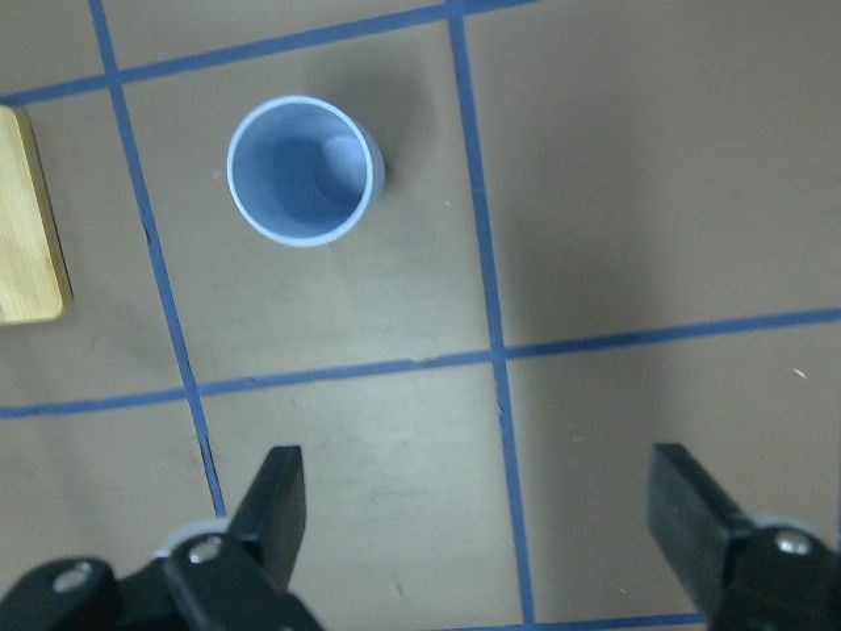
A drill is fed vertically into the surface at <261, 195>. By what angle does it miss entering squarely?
roughly 86 deg

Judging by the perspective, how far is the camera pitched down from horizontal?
roughly 75 deg

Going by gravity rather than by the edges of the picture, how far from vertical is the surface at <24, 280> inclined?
roughly 89 deg

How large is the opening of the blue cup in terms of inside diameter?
roughly 73 mm

